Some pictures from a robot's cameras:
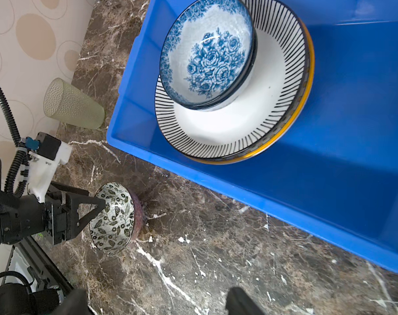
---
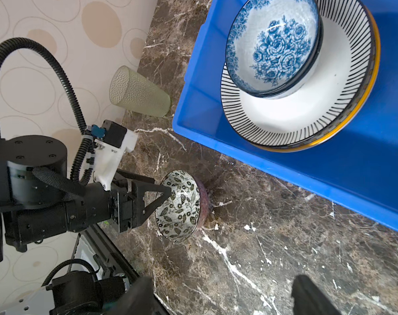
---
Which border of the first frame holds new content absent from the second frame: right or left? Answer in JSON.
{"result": "right"}
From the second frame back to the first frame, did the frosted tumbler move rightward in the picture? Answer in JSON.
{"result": "no"}
